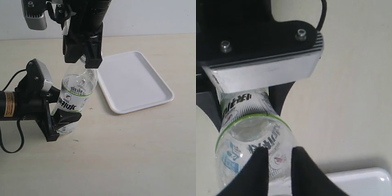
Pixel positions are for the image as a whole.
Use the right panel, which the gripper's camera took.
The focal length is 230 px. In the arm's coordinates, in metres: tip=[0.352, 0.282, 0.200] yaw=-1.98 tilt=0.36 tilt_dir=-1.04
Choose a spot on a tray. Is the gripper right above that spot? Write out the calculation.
Tray: at (361, 192)
Where the gripper would land: (244, 115)
Offset right in the image ≈ 0.195 m
Offset up in the image ≈ -0.130 m
Image right, in the arm's axes = (cos(yaw), sin(yaw)) = (cos(-1.98), sin(-1.98)) = (-0.398, -0.917)
Image up, in the arm's axes = (-sin(yaw), cos(yaw)) = (0.917, -0.398)
Move = offset right * image right + offset up * image up = 0.195 * (-0.398, -0.917) + (-0.130) * (0.917, -0.398) = (-0.197, -0.127) m
Target = tip + move = (0.352, 0.282) + (-0.197, -0.127) = (0.155, 0.155) m
Length of the move = sqrt((-0.197)^2 + (-0.127)^2) = 0.234 m
Lined up (within 0.02 m)? 0.234 >= 0.02, so no
